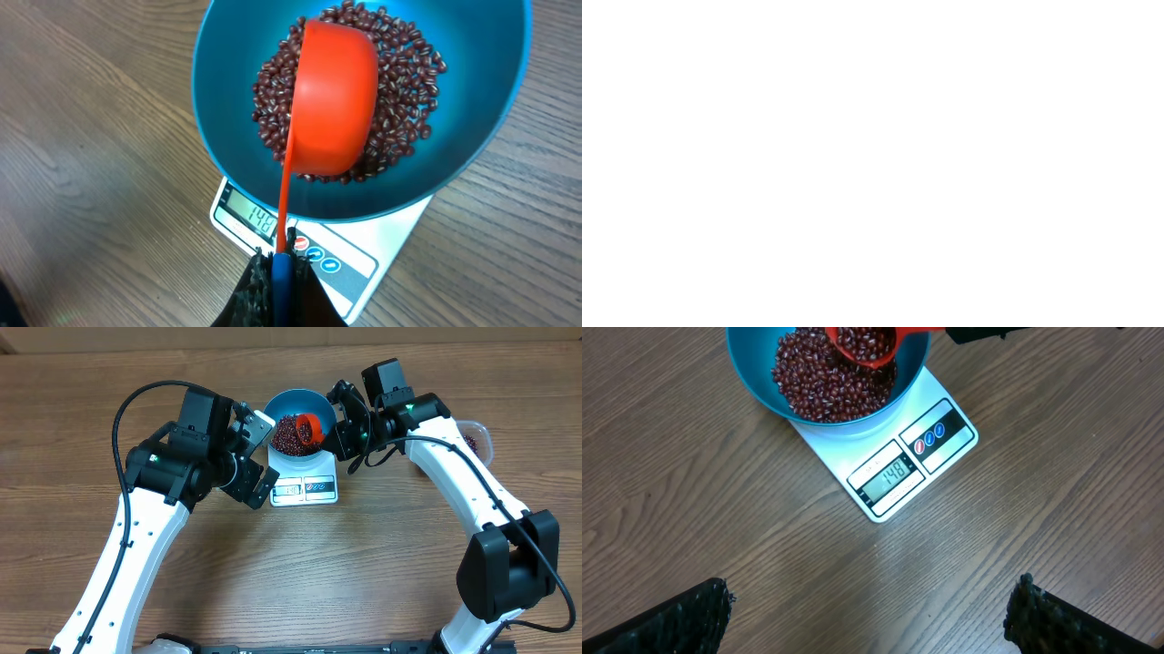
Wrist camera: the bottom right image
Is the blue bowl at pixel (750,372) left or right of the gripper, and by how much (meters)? 0.105 m to the left.
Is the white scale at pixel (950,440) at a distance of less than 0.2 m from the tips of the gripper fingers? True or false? False.
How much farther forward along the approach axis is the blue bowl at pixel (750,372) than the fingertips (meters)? About 0.198 m.
